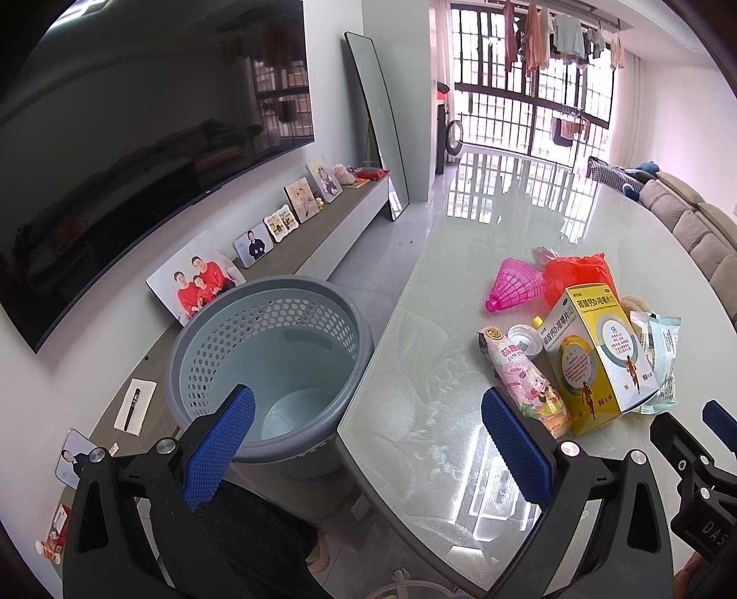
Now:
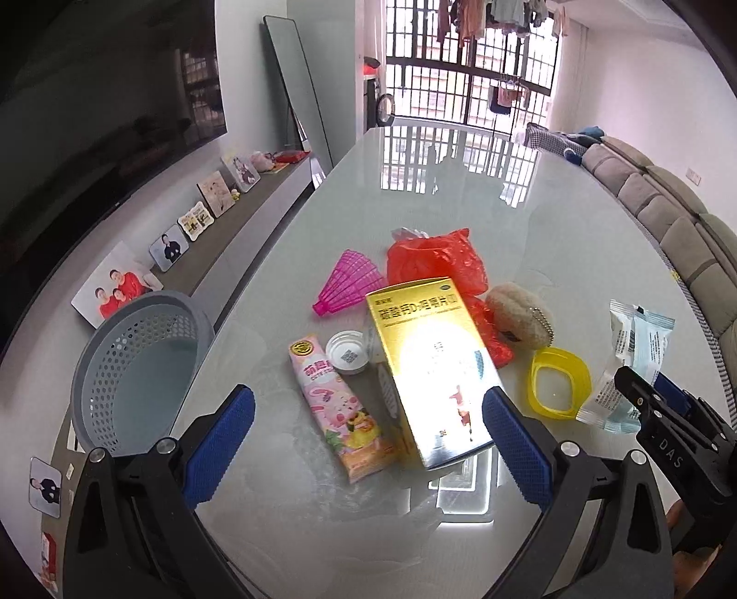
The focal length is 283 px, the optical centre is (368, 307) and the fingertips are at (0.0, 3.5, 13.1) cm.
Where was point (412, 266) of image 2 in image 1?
[573, 275]
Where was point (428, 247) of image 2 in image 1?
[585, 262]
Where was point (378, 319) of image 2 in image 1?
[578, 307]
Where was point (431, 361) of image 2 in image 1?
[612, 340]
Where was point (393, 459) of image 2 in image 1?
[571, 425]
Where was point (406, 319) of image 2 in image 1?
[593, 309]
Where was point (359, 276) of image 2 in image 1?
[527, 280]
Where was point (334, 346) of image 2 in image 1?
[511, 336]
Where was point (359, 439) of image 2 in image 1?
[550, 408]
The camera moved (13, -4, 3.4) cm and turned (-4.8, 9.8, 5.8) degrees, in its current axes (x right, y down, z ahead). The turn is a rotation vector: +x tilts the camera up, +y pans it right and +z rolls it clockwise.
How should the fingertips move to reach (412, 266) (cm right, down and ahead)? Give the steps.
In image 1: (573, 275)
Lens distortion: too large to triangulate
Depth: about 23.5 cm
Right of the camera = (x - centre x) * depth / focal length = (412 - 368) * 23.5 / 283 = 3.7 cm
Down from the camera = (y - centre y) * depth / focal length = (266 - 307) * 23.5 / 283 = -3.4 cm
Offset = (right, down, depth) - fingertips = (3.7, -3.4, 23.5) - (0.0, 3.5, 13.1) = (3.7, -6.9, 10.4) cm
Is that point where the fingertips would close? no
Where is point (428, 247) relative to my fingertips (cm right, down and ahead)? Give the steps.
In image 1: (585, 262)
Lens distortion: too large to triangulate
Depth: about 23.1 cm
Right of the camera: about 5.0 cm
Down from the camera: about -5.1 cm
Offset = (right, down, depth) - fingertips = (5.0, -5.1, 23.1) - (0.0, 3.5, 13.1) = (5.0, -8.6, 10.0) cm
Is that point where the fingertips would close? no
